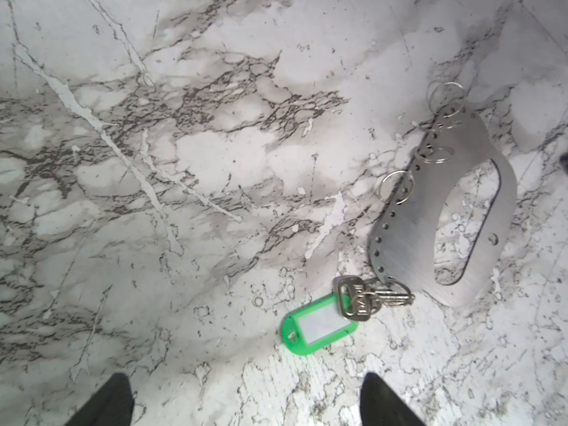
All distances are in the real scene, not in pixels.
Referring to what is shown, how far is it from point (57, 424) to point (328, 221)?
7.00 inches

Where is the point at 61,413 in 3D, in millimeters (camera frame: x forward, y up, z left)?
(134, -92, 109)

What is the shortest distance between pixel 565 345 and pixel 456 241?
97 mm

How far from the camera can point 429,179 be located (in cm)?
23.2

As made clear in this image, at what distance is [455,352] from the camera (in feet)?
0.68

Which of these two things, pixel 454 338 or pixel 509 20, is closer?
pixel 454 338

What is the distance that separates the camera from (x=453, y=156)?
24.3cm

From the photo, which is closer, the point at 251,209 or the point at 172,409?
the point at 172,409

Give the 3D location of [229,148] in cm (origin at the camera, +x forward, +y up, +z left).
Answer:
(19.3, 3.8, 3.5)

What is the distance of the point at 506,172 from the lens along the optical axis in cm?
25.4

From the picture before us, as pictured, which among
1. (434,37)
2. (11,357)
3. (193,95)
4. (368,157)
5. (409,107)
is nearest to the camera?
(11,357)

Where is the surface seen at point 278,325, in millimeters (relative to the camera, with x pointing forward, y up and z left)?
(176, -61, 4)

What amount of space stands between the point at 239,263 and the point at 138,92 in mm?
119

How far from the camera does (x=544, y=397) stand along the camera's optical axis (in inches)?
8.59

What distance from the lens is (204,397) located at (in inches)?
6.13

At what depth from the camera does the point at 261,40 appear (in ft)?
0.72

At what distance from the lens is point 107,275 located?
0.505ft

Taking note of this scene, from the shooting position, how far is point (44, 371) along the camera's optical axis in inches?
5.33

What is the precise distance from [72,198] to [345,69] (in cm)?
20.2

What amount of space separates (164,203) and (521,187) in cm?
26.0

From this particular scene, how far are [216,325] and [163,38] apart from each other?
0.18 metres

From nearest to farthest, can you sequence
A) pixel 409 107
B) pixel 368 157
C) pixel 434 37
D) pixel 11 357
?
pixel 11 357
pixel 368 157
pixel 409 107
pixel 434 37
